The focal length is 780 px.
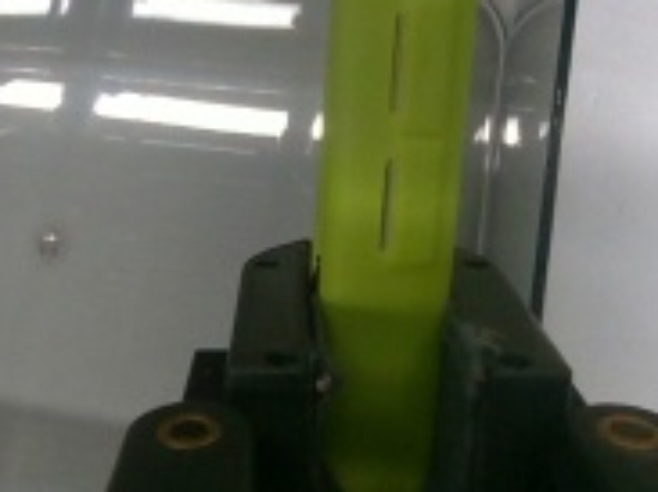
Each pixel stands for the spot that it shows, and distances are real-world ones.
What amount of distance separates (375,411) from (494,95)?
0.131 m

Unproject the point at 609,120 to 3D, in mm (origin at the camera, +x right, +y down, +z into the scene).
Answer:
(69, -31, 198)

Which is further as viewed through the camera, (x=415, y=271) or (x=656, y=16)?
(x=656, y=16)

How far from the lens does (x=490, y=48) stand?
0.205 metres

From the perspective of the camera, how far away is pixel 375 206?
85 millimetres

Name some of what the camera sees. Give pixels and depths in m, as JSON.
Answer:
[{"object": "thin lime-green package", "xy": [400, 163], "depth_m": 0.084}]

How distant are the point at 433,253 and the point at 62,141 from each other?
0.509 feet

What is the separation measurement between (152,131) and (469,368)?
151mm

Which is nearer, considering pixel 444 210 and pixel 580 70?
pixel 444 210

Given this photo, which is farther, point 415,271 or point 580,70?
point 580,70

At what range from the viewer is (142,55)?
0.214 meters

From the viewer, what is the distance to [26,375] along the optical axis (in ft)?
0.665

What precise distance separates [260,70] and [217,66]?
0.039 ft

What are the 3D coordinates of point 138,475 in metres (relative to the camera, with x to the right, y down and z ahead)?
(-0.016, 0.019, 0.064)

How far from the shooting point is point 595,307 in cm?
19.0

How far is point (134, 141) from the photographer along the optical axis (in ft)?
0.690

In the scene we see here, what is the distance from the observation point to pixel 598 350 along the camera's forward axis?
189 mm

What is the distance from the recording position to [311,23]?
21.1 centimetres
